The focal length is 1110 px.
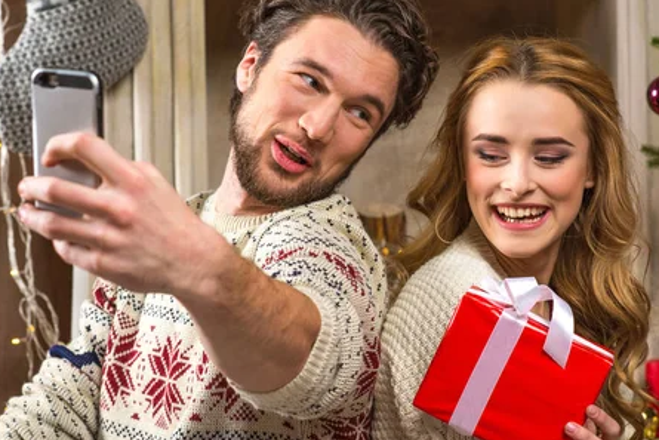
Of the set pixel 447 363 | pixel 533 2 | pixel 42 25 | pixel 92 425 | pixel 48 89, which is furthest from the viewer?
pixel 533 2

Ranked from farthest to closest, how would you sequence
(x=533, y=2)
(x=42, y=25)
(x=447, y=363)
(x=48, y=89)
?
(x=533, y=2) > (x=42, y=25) > (x=447, y=363) > (x=48, y=89)

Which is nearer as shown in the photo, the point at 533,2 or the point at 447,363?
the point at 447,363

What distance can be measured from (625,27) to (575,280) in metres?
1.64

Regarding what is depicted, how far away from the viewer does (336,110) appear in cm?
146

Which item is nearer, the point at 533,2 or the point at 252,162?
the point at 252,162

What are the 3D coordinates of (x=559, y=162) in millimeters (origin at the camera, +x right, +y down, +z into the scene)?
(319, -80, 1529)

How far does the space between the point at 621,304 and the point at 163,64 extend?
1.73 meters

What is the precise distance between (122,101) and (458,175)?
155 cm

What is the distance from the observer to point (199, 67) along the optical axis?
299 cm

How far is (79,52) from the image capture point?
2783 mm

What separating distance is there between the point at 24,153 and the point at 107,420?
1687mm

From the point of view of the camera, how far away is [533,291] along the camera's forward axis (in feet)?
4.26

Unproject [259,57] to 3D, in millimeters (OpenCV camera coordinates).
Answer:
(-99, -233, 1588)

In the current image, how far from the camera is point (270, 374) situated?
102 cm

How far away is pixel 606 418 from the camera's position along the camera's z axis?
4.30ft

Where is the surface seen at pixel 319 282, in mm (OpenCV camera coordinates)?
(-10, 63, 1122)

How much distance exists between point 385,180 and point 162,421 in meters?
2.31

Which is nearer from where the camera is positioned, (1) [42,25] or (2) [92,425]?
(2) [92,425]

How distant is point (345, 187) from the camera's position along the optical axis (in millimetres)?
3565

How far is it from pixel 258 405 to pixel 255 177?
0.47 meters

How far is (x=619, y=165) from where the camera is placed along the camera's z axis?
160 centimetres

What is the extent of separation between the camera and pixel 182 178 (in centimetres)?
297
